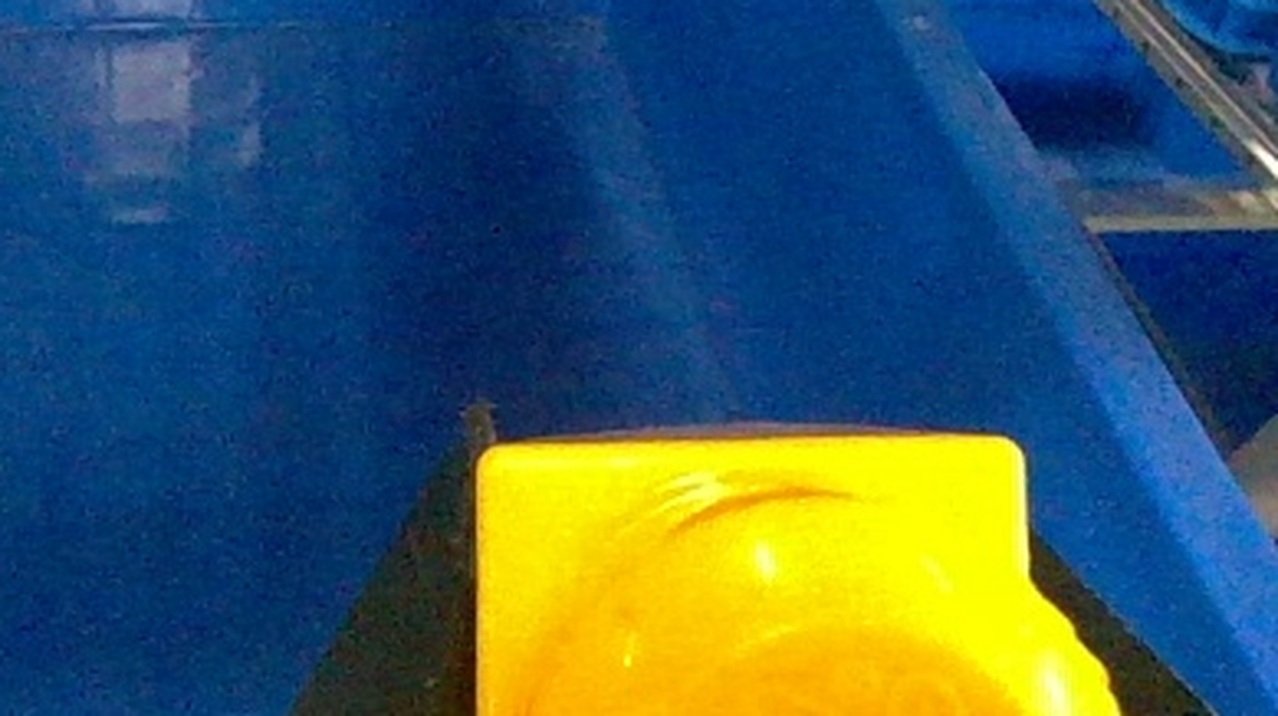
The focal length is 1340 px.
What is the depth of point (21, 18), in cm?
56.9
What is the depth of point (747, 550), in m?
0.065
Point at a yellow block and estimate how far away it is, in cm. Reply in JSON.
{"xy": [793, 701], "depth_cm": 6.1}
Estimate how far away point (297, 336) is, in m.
0.465
